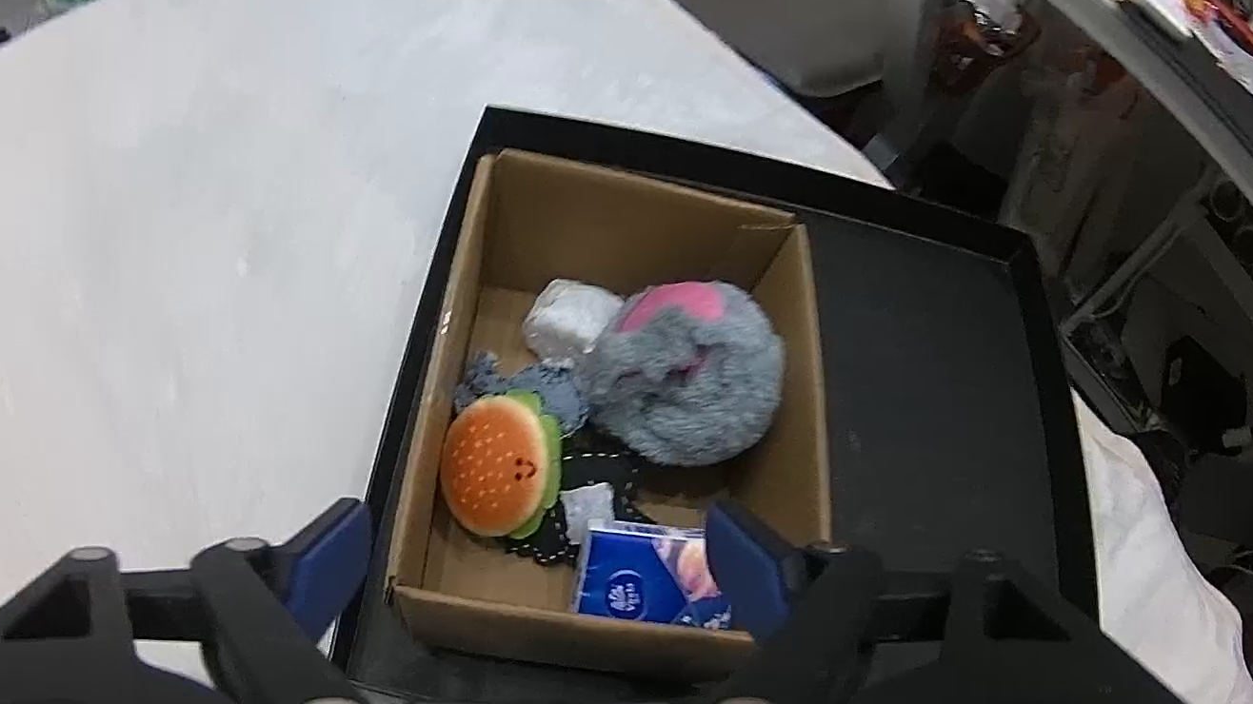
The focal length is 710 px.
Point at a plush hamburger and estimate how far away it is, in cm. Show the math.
Position in the image: (498, 473)
Edge pixels: (496, 537), (504, 394)
Span in the image = sqrt((504 - 496)^2 + (537 - 394)^2) = 143 px
Real span ≈ 5.9 cm
Depth = focal length * real span / span in the image = 710 * 5.9 / 143 = 29.3 cm
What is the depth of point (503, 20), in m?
0.545
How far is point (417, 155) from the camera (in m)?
0.448
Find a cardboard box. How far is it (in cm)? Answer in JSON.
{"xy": [540, 220], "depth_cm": 34.6}
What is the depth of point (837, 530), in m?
0.339
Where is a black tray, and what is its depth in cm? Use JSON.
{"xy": [953, 426], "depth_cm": 37.9}
